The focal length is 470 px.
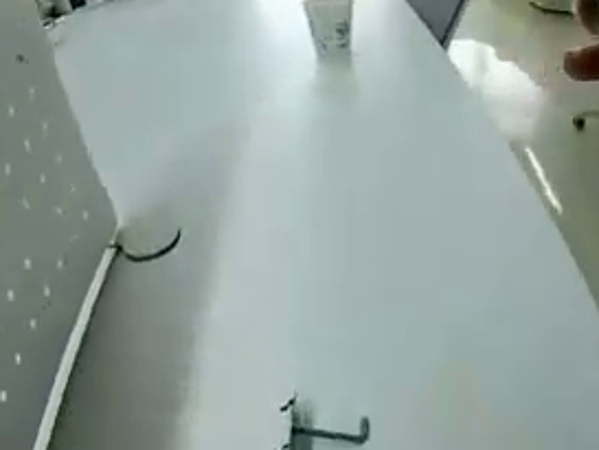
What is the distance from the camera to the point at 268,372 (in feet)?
0.85

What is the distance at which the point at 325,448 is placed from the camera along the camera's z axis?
8.61 inches

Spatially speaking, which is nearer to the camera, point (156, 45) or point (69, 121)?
point (69, 121)

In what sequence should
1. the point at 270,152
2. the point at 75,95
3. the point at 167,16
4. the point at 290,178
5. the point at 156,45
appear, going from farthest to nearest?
the point at 167,16 → the point at 156,45 → the point at 75,95 → the point at 270,152 → the point at 290,178

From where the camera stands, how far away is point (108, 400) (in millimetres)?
255

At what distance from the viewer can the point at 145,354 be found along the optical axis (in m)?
0.28

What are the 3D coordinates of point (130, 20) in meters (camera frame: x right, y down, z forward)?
(-0.462, -0.569, 1.135)

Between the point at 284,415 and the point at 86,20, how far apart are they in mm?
1512

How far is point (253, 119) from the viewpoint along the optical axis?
1.675ft

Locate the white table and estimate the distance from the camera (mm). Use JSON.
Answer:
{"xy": [345, 235], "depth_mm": 343}

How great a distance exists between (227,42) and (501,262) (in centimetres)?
64.4

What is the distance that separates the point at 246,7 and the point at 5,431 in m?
1.00

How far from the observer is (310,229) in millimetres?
354

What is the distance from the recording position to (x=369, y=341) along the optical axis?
268mm

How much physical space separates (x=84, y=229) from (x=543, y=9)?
4.54m

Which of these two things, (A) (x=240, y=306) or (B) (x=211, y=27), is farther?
(B) (x=211, y=27)

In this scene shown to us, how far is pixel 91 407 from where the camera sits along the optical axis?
0.25m

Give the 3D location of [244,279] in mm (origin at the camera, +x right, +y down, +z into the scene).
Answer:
(-38, 38, 322)
